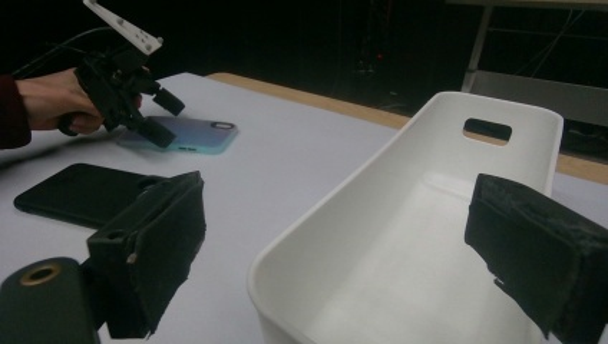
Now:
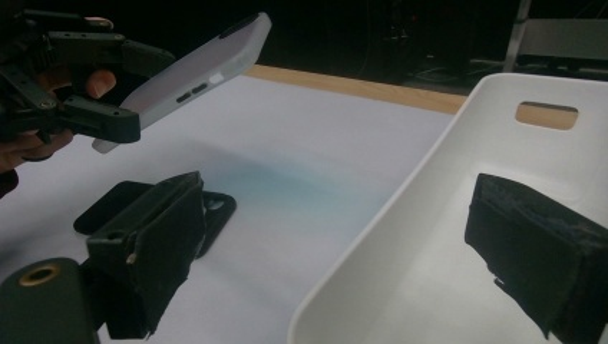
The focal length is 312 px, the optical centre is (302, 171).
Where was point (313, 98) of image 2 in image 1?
[283, 106]
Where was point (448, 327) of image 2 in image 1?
[395, 309]
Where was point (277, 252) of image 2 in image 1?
[236, 239]
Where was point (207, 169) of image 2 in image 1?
[170, 160]
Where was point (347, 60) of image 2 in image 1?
[317, 86]
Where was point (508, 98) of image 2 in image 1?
[456, 113]
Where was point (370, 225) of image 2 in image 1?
[332, 193]
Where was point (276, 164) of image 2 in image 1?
[241, 160]
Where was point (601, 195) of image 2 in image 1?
hidden
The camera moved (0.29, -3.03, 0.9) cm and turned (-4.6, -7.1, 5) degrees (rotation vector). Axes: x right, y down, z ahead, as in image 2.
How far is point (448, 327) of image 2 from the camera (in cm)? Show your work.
Same point in image 1: (395, 309)
Lens distortion: small
Corrected for the turn = (395, 309) rotated by (4.6, 7.1, -5) degrees = (446, 275)
Shift in y = 275 - 327 = -52 px
Pixels from centre = 275 - 171 = 104 px
Depth = (focal length × move down - pixels from centre × move ahead) / shift = (312 × (-3.03) - 104 × 0.9) / (-52) = (-945.36 - 93.6) / (-52) = -1038.96 / (-52) = 20.0 cm
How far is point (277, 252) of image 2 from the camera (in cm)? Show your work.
Same point in image 1: (236, 239)
Lens distortion: small
Corrected for the turn = (236, 239) rotated by (4.6, 7.1, -5) degrees = (281, 216)
Shift in y = 216 - 252 = -36 px
Pixels from centre = 216 - 171 = 45 px
Depth = (focal length × move down - pixels from centre × move ahead) / shift = (312 × (-3.03) - 45 × 0.9) / (-36) = (-945.36 - 40.5) / (-36) = -985.86 / (-36) = 27.4 cm
